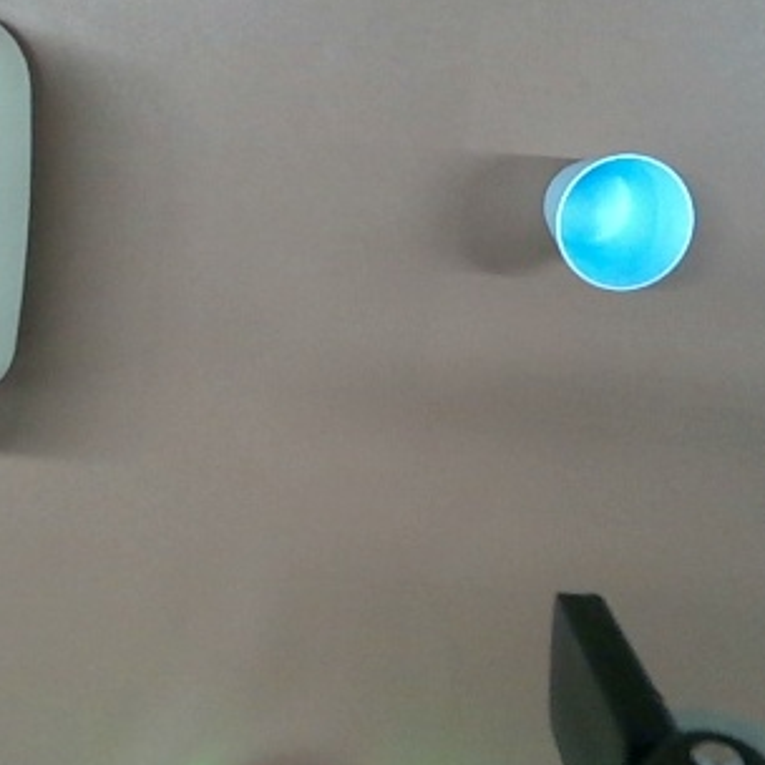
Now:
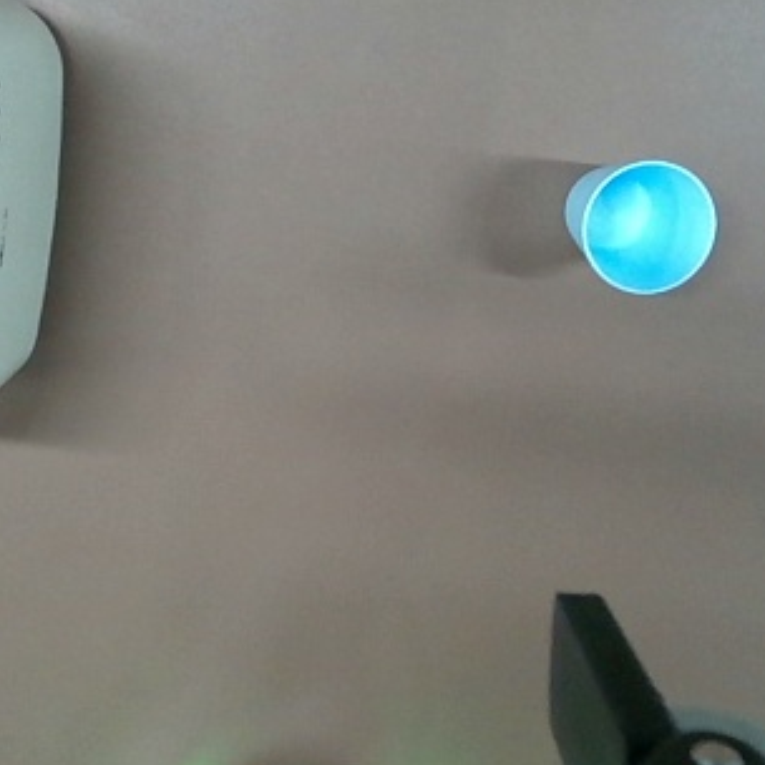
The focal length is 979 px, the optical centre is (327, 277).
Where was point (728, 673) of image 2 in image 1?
[728, 671]
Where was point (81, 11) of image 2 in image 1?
[49, 20]
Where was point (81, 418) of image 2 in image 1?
[64, 429]
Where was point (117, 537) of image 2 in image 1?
[104, 546]
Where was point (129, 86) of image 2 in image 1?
[99, 94]
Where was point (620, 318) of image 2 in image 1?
[604, 314]
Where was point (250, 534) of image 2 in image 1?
[237, 541]
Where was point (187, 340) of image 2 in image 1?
[166, 348]
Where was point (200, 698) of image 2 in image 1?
[193, 705]
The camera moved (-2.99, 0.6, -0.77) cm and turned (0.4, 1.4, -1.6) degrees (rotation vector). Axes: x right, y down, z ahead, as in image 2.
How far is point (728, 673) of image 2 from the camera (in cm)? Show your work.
In image 1: (728, 671)
Lens distortion: small
Without the rotation = (728, 671) rotated by (-0.4, -1.4, 1.6) degrees = (690, 686)
Disparity in x = 690 - 728 = -38 px
Pixels from centre = 690 - 327 = 363 px
Depth = (focal length × move right - pixels from centre × move ahead) / disparity = (979 × (-2.99) - 363 × (-0.77)) / (-38) = (-2927.21 - (-279.51)) / (-38) = -2647.7 / (-38) = 69.7 cm
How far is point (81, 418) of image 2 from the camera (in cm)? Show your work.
In image 1: (64, 429)
Lens distortion: small
Without the rotation = (64, 429) rotated by (-0.4, -1.4, 1.6) degrees = (34, 429)
Disparity in x = 34 - 81 = -47 px
Pixels from centre = 34 - 327 = -293 px
Depth = (focal length × move right - pixels from centre × move ahead) / disparity = (979 × (-2.99) - (-293) × (-0.77)) / (-47) = (-2927.21 - 225.61) / (-47) = -3152.82 / (-47) = 67.1 cm
